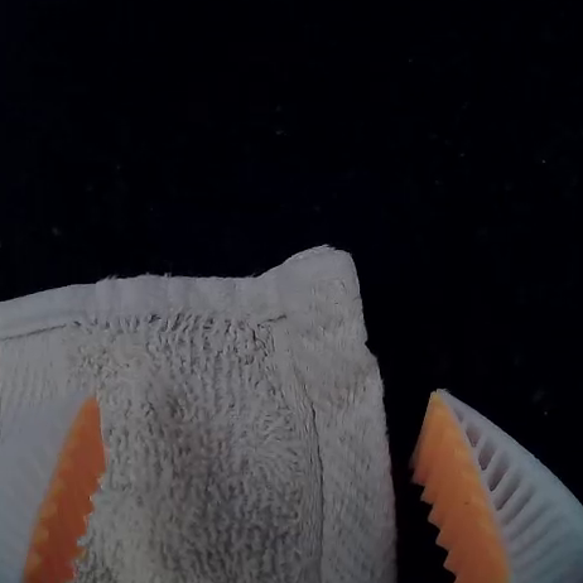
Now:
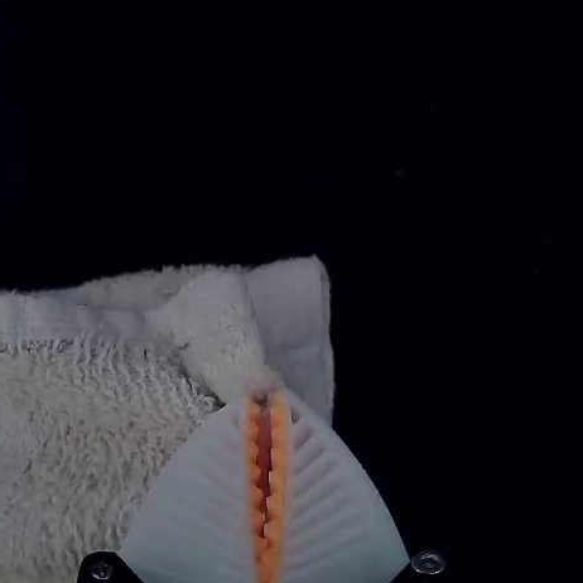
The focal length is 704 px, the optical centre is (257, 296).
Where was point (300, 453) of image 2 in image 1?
moved
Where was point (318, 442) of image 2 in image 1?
moved
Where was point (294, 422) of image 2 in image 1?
moved
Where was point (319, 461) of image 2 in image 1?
moved
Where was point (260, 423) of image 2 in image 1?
moved
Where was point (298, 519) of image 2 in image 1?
moved
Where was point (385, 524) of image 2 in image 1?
on the gripper
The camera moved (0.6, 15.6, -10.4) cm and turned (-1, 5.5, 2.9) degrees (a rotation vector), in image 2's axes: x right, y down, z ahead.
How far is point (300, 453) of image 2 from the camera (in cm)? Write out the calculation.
In image 1: it moved, so can't triangulate
Depth by eye: about 11.1 cm
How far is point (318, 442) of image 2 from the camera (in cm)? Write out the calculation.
In image 1: it moved, so can't triangulate
Depth by eye: about 11.2 cm
